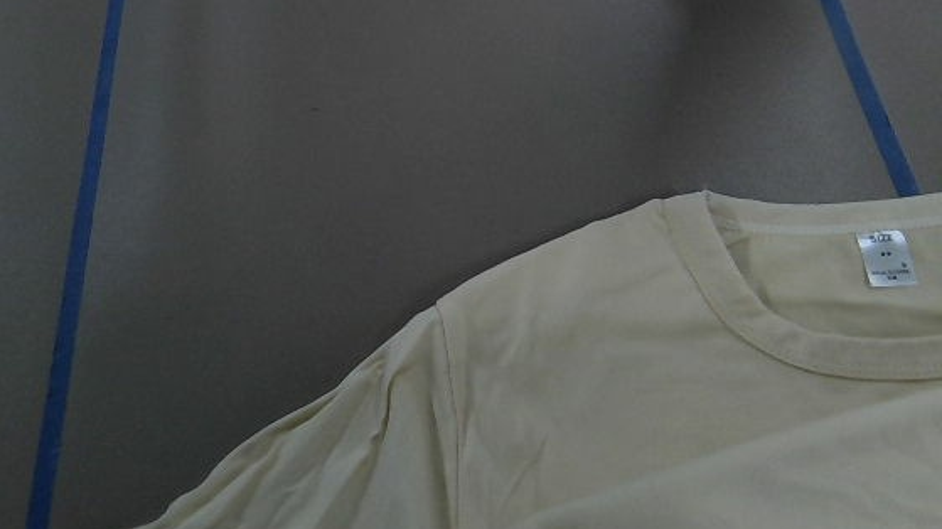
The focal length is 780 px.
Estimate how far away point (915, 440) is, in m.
0.309
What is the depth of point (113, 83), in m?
0.441
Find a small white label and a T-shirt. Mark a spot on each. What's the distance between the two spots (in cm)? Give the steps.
Small white label: at (887, 256), depth ≈ 34.4 cm
T-shirt: at (678, 405), depth ≈ 32.5 cm
Difference across the image ≈ 11.6 cm
Depth difference = 34.4 - 32.5 = 1.9 cm
Total distance = √(difference across the image² + depth difference²) = √(11.6² + 1.9²) = 11.8 cm
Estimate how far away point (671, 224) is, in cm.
35.8
